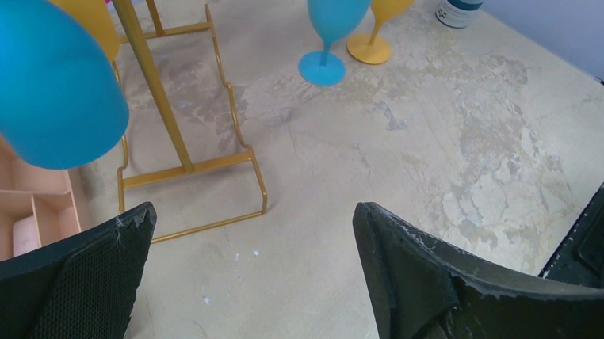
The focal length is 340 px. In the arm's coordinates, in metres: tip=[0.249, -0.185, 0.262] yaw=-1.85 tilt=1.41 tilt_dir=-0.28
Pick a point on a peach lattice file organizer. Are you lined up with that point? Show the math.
Peach lattice file organizer: at (11, 203)
Going straight down, the gripper lands at: (260, 306)
Error right in the picture ~ -0.246 m
Error up in the picture ~ 0.077 m
Picture right, in the arm's axes = (cos(yaw), sin(yaw)) = (cos(-1.85), sin(-1.85)) = (-0.276, -0.961)
Picture up, in the arm's axes = (-sin(yaw), cos(yaw)) = (0.961, -0.276)
Move = error right * picture right + error up * picture up = -0.246 * (-0.276, -0.961) + 0.077 * (0.961, -0.276) = (0.142, 0.215) m
New position = tip + move = (0.249, -0.185) + (0.142, 0.215) = (0.391, 0.030) m
Length of the move = sqrt(0.142**2 + 0.215**2) = 0.258 m
Lined up (within 0.02 m)? 0.258 >= 0.02, so no
